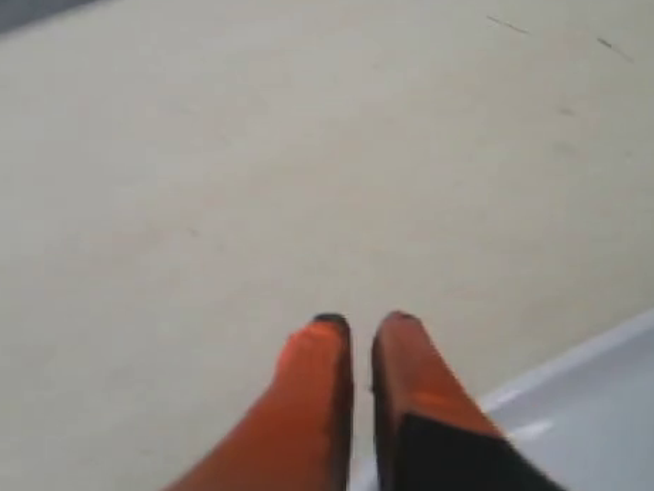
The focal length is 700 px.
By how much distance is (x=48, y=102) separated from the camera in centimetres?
38.7

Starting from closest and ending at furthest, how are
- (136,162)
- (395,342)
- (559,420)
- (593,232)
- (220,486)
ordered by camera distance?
(220,486)
(395,342)
(559,420)
(593,232)
(136,162)

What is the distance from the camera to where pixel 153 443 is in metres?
0.293

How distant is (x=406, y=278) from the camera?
31.4 cm

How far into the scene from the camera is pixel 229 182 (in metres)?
0.350

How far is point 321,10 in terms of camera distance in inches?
15.94

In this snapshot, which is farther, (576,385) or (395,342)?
(576,385)

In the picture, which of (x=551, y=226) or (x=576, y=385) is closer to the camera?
(x=576, y=385)

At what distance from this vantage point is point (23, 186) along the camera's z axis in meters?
0.361

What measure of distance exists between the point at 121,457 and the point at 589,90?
28.1cm

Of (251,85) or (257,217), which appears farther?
(251,85)

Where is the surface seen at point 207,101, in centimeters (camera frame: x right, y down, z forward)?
(-6.5, -7.8, 37.8)

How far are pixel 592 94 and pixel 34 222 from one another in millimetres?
288

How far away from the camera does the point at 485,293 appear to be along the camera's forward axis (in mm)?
307

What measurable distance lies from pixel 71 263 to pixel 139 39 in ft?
0.480

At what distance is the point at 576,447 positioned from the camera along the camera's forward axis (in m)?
0.270

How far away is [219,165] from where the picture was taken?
35.6 centimetres

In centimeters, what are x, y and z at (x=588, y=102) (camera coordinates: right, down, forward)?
(13.5, -7.4, 35.2)

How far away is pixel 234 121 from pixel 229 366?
0.134m

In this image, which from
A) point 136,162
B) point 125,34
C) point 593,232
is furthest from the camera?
point 125,34

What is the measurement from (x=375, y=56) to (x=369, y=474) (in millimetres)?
220

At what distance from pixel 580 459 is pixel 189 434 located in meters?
0.152

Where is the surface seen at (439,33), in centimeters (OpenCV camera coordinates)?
(6.4, -12.1, 38.6)
